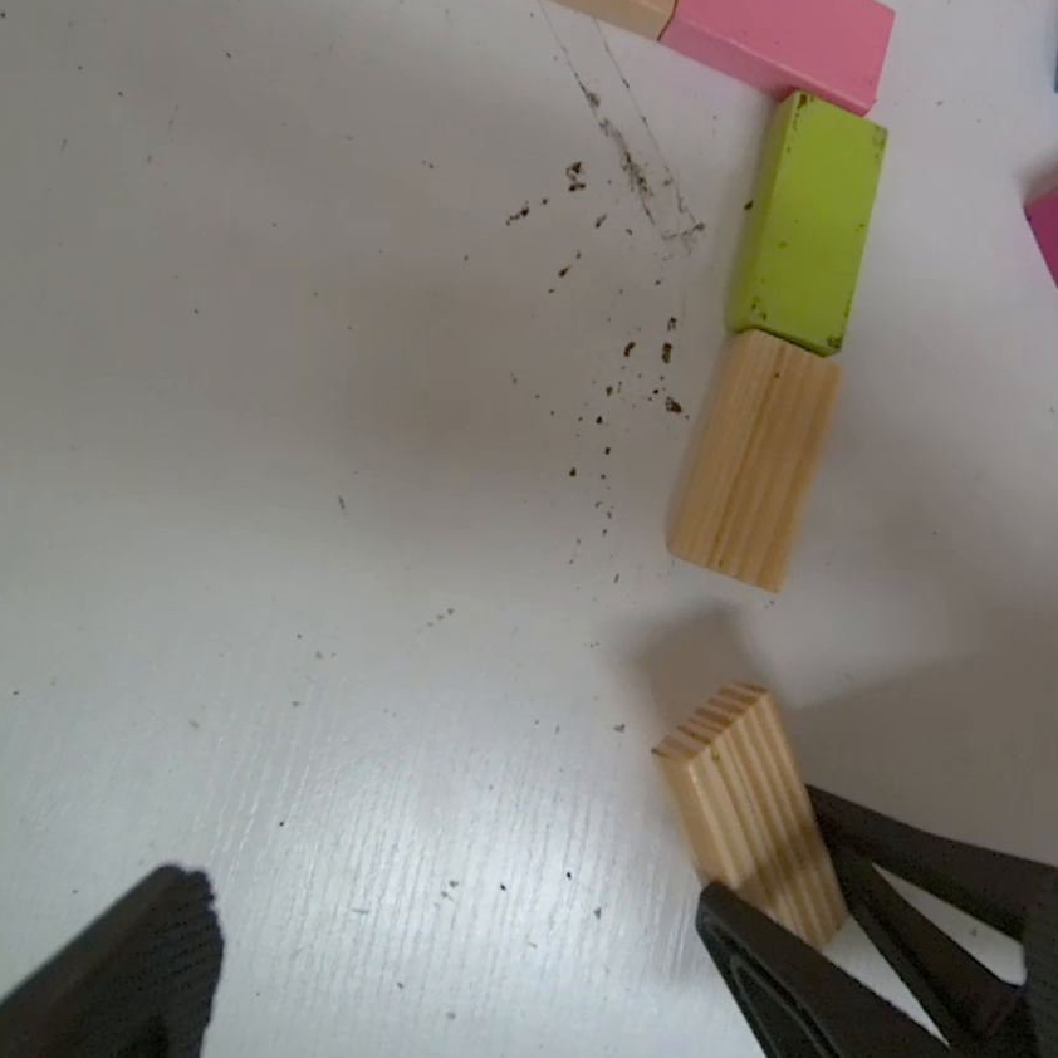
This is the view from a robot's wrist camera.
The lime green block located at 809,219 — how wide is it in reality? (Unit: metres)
0.033
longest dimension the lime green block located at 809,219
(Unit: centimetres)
6.1
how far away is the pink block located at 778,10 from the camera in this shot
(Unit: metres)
0.221
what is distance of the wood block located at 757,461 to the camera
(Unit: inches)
8.5
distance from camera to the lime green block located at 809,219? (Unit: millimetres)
221
